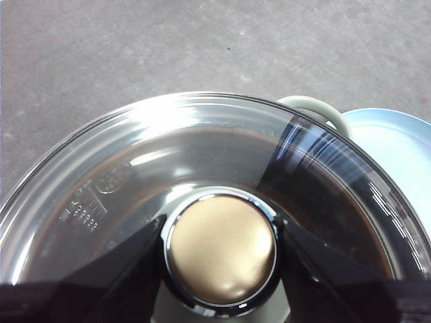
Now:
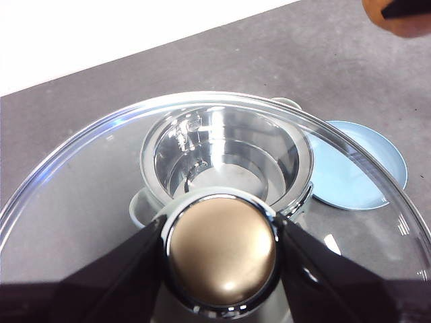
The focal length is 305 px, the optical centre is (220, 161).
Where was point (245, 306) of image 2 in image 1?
moved
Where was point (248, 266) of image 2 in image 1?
moved
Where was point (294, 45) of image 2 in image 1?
out of view
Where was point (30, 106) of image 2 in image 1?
out of view
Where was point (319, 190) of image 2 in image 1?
hidden
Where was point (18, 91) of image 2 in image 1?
out of view
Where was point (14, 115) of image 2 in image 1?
out of view
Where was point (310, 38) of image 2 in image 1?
out of view
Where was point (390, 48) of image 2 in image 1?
out of view
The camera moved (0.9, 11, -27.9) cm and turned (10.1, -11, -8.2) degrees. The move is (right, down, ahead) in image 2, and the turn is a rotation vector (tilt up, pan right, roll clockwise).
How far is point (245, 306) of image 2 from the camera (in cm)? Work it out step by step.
In image 1: it moved, so can't triangulate
Depth by eye ~ 9.8 cm
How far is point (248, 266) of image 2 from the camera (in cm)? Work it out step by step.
In image 1: it moved, so can't triangulate
Depth by eye ~ 10.1 cm
